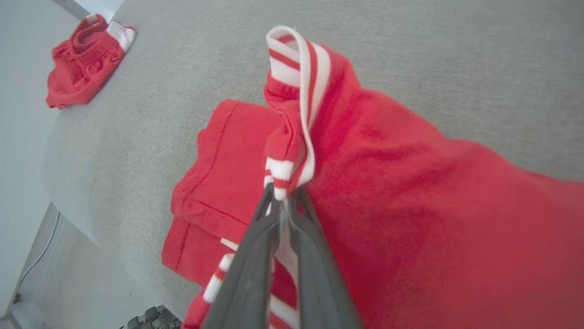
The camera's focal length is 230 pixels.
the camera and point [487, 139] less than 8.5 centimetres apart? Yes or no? No
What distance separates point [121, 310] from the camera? 84.7 centimetres
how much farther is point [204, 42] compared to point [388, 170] 13.5 centimetres
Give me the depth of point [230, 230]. 17.1 centimetres
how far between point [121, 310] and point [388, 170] 114.9 centimetres
